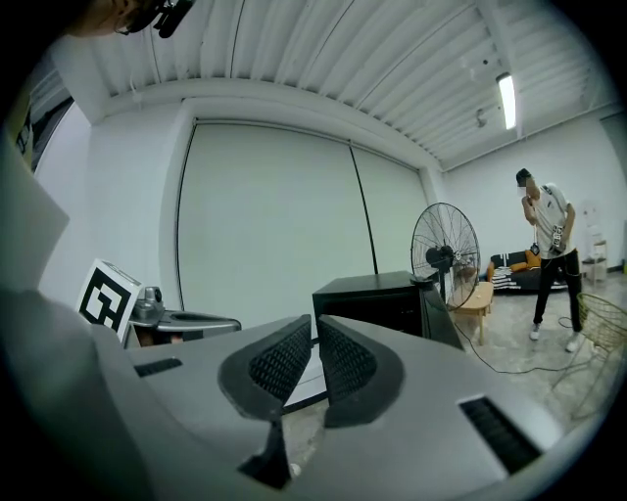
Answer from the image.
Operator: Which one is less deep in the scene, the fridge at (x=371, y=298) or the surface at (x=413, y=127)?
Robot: fridge at (x=371, y=298)
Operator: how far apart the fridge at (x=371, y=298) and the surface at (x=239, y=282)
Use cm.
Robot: 90.6
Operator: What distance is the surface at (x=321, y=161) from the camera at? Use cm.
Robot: 143.7
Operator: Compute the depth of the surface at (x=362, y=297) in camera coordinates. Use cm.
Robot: 44.4
